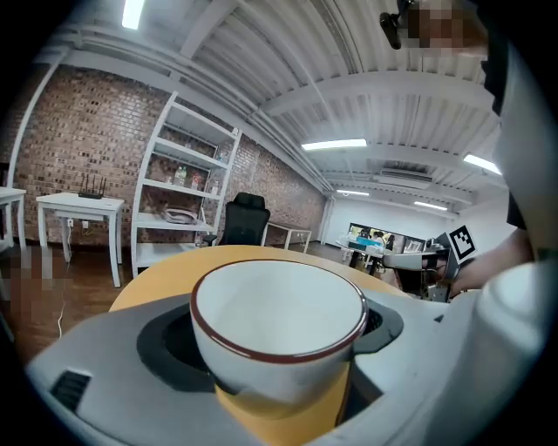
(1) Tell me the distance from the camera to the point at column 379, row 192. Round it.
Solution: 4.4 m
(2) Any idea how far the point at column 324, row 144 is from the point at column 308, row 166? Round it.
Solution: 1.7 m
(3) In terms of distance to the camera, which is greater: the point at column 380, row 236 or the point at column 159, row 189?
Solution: the point at column 380, row 236
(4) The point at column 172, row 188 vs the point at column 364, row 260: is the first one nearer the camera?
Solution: yes
